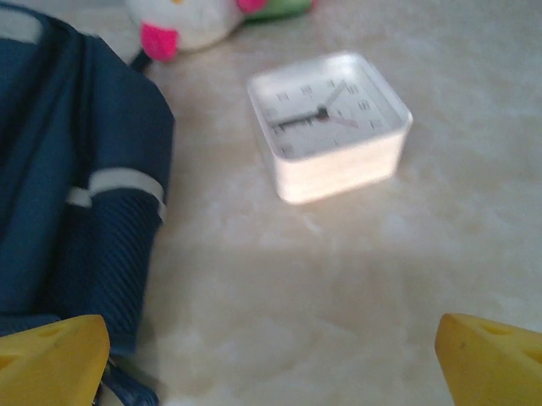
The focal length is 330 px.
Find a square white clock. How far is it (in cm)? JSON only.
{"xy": [329, 127], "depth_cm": 20.7}
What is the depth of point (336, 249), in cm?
19.2
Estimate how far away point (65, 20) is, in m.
0.41
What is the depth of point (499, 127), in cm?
23.3
